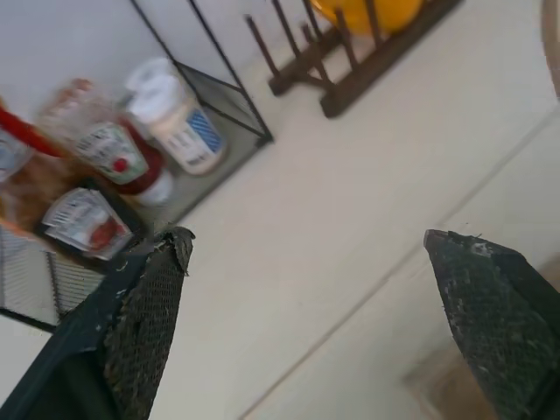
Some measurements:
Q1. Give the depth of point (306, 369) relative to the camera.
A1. 8.9 inches

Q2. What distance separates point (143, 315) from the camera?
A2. 2.7 inches

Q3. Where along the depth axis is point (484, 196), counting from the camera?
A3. 9.4 inches

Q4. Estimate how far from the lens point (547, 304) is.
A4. 2.4 inches

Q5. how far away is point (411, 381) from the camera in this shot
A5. 7.9 inches

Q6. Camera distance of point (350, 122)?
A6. 13.5 inches

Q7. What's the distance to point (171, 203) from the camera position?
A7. 15.4 inches

